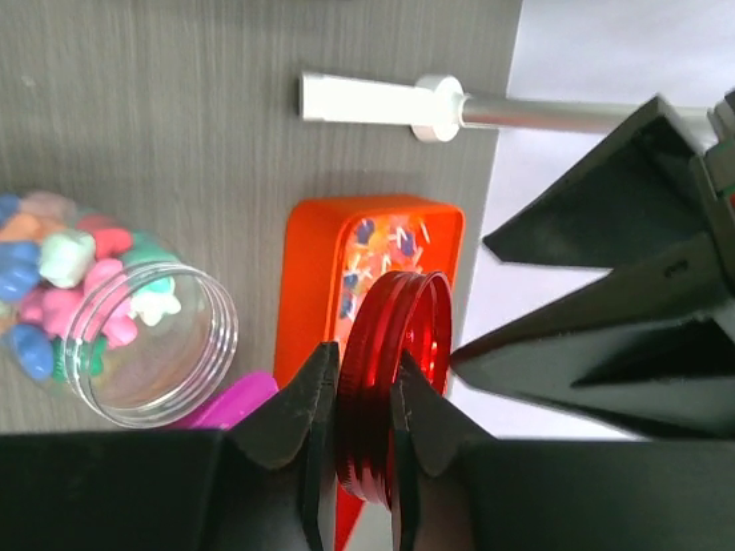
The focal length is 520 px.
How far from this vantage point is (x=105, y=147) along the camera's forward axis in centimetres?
27.8

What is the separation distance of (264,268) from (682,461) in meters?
0.38

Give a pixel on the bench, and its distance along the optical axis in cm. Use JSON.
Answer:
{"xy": [147, 120], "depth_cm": 29.2}

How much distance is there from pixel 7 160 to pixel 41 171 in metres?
0.01

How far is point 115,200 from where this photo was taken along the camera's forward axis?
0.29 metres

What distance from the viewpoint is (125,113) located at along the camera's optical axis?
0.28 meters

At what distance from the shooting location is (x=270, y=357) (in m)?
0.43

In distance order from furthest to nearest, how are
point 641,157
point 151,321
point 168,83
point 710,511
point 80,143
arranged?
1. point 168,83
2. point 80,143
3. point 151,321
4. point 641,157
5. point 710,511

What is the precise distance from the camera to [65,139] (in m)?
0.26

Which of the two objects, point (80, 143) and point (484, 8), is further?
point (484, 8)

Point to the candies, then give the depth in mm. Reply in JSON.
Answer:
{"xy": [53, 286], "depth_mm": 203}

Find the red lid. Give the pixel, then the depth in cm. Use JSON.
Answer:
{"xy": [393, 353], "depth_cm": 12.1}

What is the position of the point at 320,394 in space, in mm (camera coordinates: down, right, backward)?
(23, -9, -101)

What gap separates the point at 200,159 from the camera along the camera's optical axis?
32.5cm

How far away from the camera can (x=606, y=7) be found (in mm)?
557

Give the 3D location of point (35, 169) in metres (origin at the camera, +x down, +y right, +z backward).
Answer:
(-0.051, -0.160, -0.254)

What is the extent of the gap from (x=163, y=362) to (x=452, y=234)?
13.75 inches

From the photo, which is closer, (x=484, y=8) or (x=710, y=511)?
(x=710, y=511)

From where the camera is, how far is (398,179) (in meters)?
0.51

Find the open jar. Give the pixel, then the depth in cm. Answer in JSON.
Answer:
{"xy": [167, 366], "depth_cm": 22.2}

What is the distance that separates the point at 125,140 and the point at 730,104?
273 millimetres
